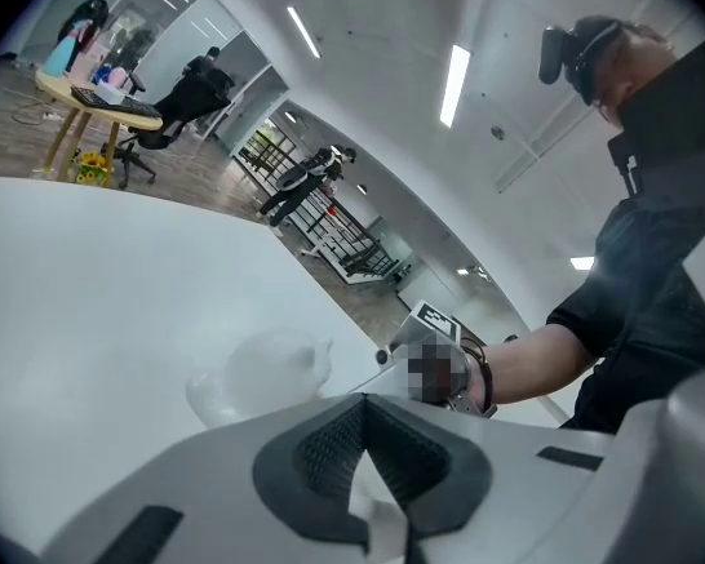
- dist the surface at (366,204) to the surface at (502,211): 3.78 m
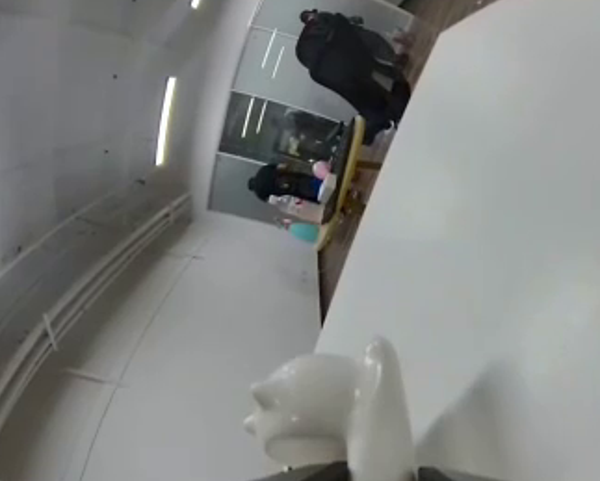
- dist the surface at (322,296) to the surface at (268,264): 1.06 m
